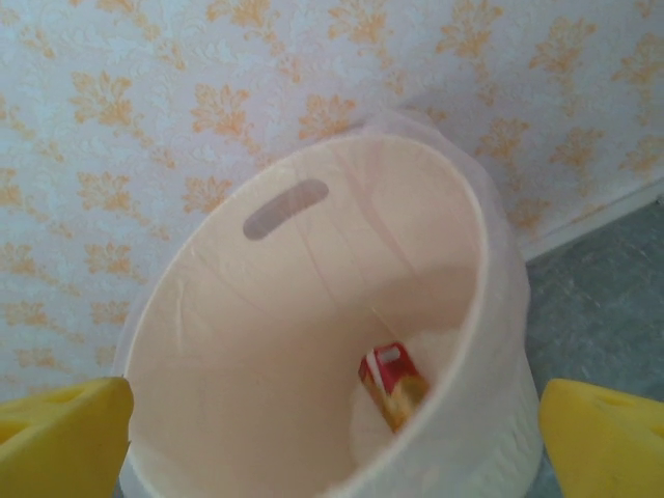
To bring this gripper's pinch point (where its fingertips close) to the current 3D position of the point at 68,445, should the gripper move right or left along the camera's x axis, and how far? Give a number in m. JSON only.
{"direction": "left", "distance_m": 0.049}

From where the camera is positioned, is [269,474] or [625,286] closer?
[269,474]

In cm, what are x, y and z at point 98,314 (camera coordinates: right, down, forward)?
(-29.8, 8.7, 50.4)

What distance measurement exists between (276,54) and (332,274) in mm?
217

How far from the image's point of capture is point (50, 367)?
55.9 cm

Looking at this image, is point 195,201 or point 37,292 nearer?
point 195,201

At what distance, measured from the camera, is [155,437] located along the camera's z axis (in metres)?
0.25

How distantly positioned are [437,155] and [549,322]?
0.30 metres

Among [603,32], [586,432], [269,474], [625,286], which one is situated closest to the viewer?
[586,432]

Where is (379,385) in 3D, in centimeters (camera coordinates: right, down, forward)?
(4.6, 15.0, 43.4)

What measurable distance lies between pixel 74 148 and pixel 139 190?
0.210ft

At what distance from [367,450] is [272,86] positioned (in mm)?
368

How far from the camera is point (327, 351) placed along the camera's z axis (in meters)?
0.47

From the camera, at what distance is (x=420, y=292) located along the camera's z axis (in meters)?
0.45

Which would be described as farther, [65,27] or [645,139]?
[645,139]

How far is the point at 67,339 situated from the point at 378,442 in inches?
16.43

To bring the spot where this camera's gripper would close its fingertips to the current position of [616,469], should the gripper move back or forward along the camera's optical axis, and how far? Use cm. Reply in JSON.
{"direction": "back", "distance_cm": 2.3}

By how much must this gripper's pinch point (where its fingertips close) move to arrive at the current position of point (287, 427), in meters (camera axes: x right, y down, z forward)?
(-0.048, 0.144, 0.303)

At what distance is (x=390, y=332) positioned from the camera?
1.634 feet

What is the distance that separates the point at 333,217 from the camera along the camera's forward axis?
38.4 centimetres

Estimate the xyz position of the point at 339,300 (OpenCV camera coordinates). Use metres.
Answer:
(0.004, 0.061, 0.457)

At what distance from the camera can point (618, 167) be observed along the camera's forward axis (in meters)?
0.47

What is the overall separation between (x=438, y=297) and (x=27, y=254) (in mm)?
441

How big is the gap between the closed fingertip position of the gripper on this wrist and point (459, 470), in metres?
0.14

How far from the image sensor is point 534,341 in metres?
0.44

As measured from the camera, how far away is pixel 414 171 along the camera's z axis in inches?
11.47

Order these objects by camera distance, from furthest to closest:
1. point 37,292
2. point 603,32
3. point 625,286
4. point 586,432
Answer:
1. point 37,292
2. point 625,286
3. point 603,32
4. point 586,432
